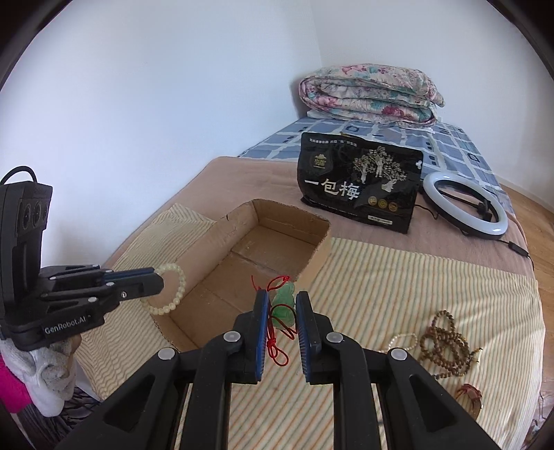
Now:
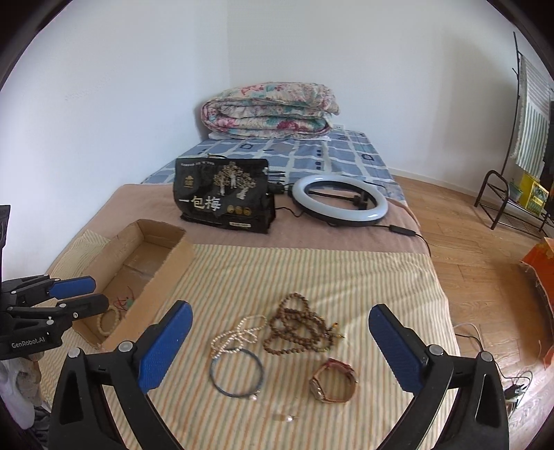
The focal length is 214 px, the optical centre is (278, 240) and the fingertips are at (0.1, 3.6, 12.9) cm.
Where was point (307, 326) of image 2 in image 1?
[452, 348]
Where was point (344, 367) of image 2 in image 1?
[475, 393]
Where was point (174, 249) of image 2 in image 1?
[321, 243]
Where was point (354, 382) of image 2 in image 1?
[478, 408]
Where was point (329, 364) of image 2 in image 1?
[466, 390]
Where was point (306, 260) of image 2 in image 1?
[449, 272]
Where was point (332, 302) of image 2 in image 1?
[472, 322]
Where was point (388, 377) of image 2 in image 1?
[498, 402]
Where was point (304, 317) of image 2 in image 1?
[451, 338]
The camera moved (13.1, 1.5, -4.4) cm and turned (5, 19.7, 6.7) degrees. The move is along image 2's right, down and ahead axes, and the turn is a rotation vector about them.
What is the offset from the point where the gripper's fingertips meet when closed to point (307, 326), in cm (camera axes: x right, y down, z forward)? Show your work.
Same point in image 1: (452, 348)
Lens distortion: too large to triangulate
Depth by eye ≈ 28.2 cm
Right of the camera ≈ 4.1 cm
Down from the camera ≈ 12.1 cm
From the fingertips = (right, down, depth) - fingertips = (4.1, 12.1, 28.2) - (0.1, 3.6, 12.9) = (4.0, 8.5, 15.3) cm
Between the fingers? no
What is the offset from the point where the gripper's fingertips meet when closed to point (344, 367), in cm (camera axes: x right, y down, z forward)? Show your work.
Same point in image 1: (475, 393)
Lens distortion: too large to triangulate
Depth by eye ≈ 22.4 cm
Right of the camera ≈ 8.2 cm
Down from the camera ≈ 15.9 cm
From the fingertips = (right, down, depth) - fingertips = (8.2, 15.9, 22.4) - (0.1, 3.6, 12.9) = (8.1, 12.3, 9.5) cm
Between the fingers? no
